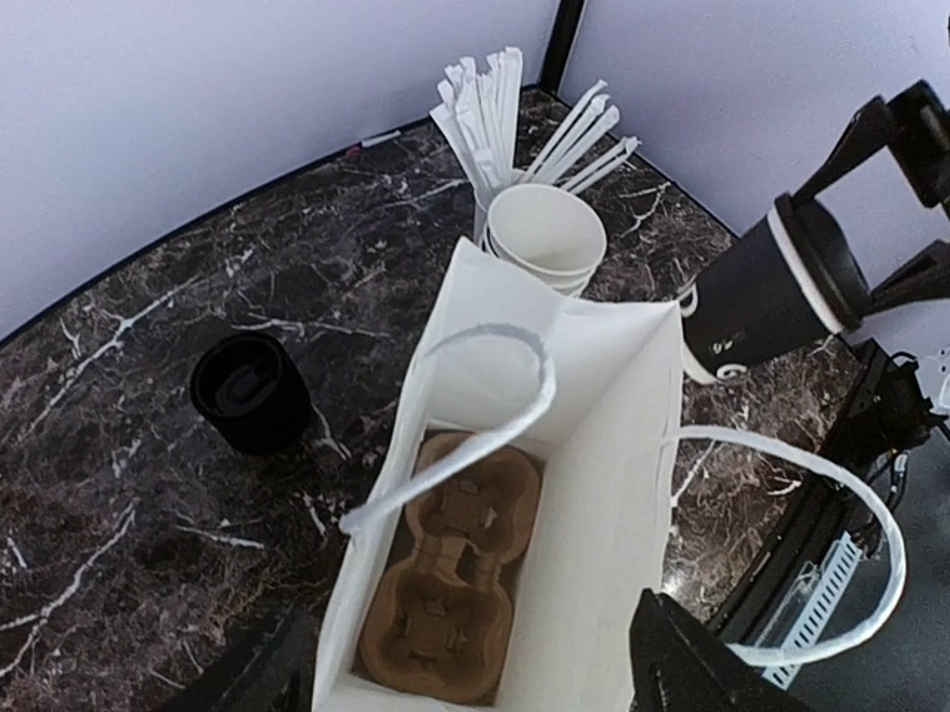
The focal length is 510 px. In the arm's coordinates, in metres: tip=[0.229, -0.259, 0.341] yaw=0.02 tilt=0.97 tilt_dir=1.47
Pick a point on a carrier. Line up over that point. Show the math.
Carrier: at (453, 571)
Where the gripper would land: (409, 633)
Gap right in the image ≈ 0.033 m
Gap up in the image ≈ 0.048 m
Image right, in the arm's axes = (cos(yaw), sin(yaw)) = (cos(0.02), sin(0.02)) = (1.000, 0.020)
Image up, in the arm's axes = (-sin(yaw), cos(yaw)) = (-0.020, 1.000)
Move = gap right × image right + gap up × image up = 0.033 × (1.000, 0.020) + 0.048 × (-0.020, 1.000) = (0.032, 0.049) m
New position = tip + move = (0.229, -0.259) + (0.032, 0.049) = (0.261, -0.210) m
Distance to move = √(0.032² + 0.049²) = 0.059 m
Lined up already (within 0.02 m)? 0.059 ≥ 0.02, so no
